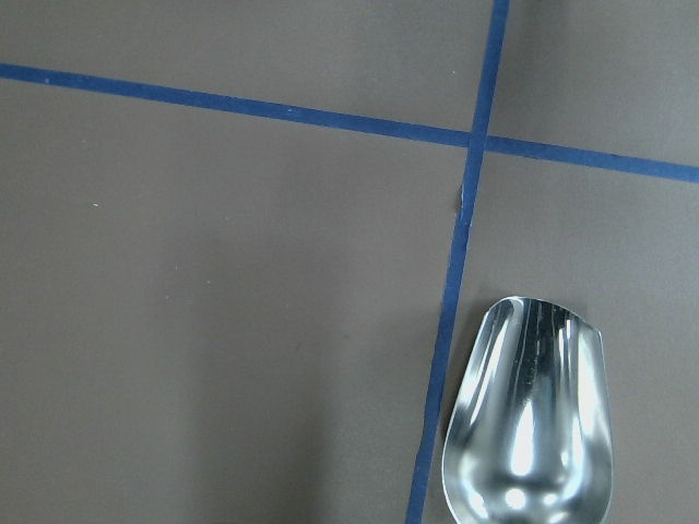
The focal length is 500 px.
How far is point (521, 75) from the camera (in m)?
0.32
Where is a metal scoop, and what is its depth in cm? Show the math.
Pixel: (528, 455)
Edges: (453, 410), (607, 410)
Apparent size = 607 - 453 = 154 px
Physical size ≈ 9.2 cm
Distance = focal length · physical size / apparent size = 500 · 9.2 / 154 = 29.9 cm
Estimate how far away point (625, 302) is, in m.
0.32
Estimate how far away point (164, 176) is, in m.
0.33
